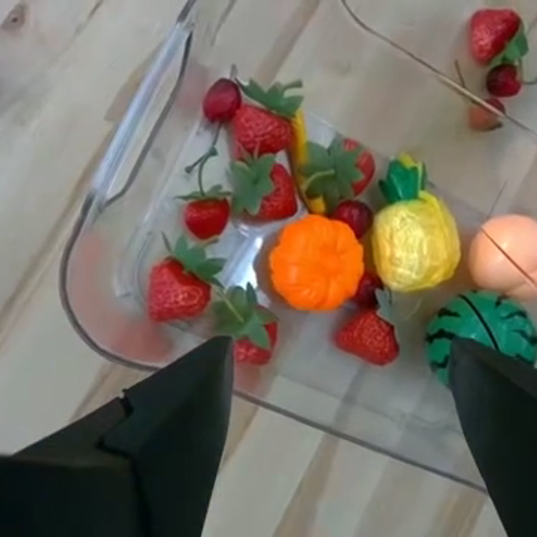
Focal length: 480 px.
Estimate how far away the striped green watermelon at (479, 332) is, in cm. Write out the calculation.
Physical size ≈ 5.6 cm
Edge pixels: (429, 343), (531, 321)
Apparent size = √((531 - 429)² + (343 - 321)²) = 104 px
Distance = focal length × physical size / apparent size = 480 × 5.6 / 104 = 25.8 cm
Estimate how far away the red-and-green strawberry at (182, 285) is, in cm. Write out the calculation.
Physical size ≈ 3.9 cm
Edge pixels: (170, 320), (196, 247)
Apparent size = √((196 - 170)² + (320 - 247)²) = 77 px
Distance = focal length × physical size / apparent size = 480 × 3.9 / 77 = 24.3 cm
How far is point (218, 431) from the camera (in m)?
0.092
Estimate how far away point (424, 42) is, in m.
0.314
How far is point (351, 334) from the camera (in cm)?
27.3
